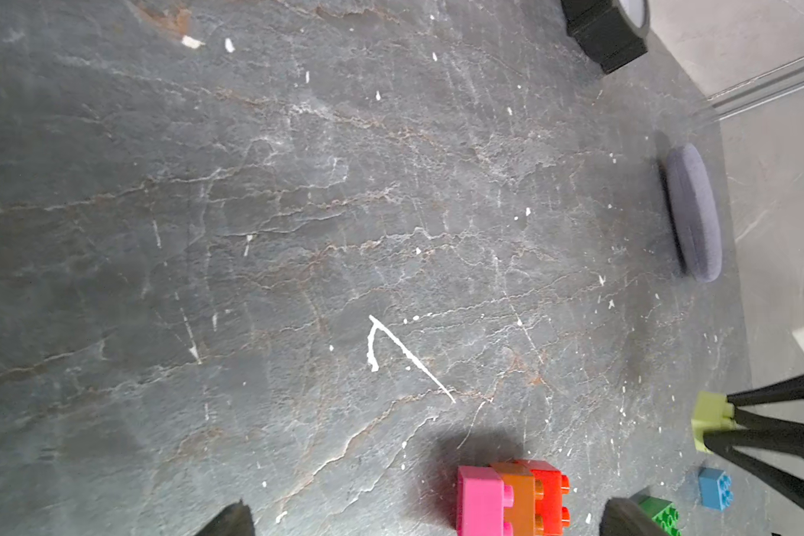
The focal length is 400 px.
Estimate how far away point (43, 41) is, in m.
0.125
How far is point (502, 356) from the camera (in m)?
0.253
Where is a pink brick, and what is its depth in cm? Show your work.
Position in the image: (483, 493)
Edges: (457, 511), (503, 512)
Apparent span = √((503 − 457)² + (512 − 511)²) = 46 px
Physical span ≈ 2.1 cm
Depth = focal length × physical span ÷ apparent span = 400 × 2.1 ÷ 46 = 18.3 cm
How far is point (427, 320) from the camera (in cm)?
21.6
